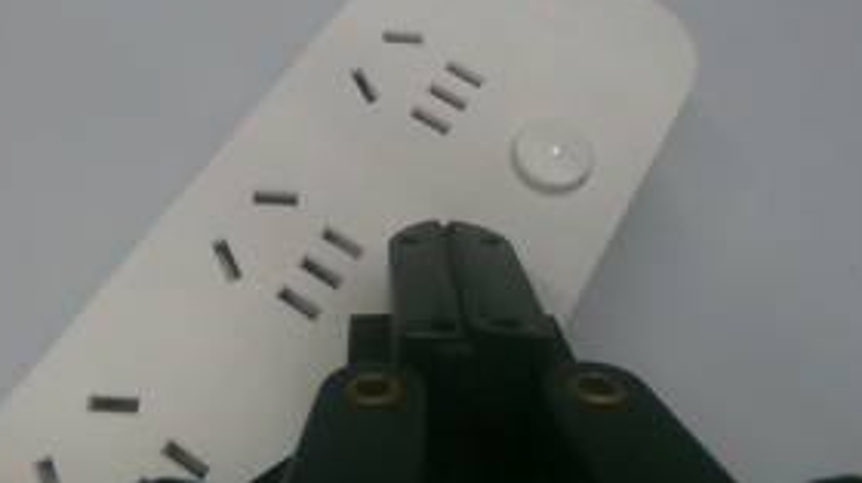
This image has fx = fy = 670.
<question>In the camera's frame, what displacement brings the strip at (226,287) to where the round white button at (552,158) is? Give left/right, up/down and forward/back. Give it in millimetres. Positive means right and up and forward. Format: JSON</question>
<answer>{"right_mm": 56, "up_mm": 22, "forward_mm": 10}</answer>
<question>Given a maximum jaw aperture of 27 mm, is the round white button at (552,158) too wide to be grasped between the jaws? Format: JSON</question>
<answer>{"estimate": false}</answer>
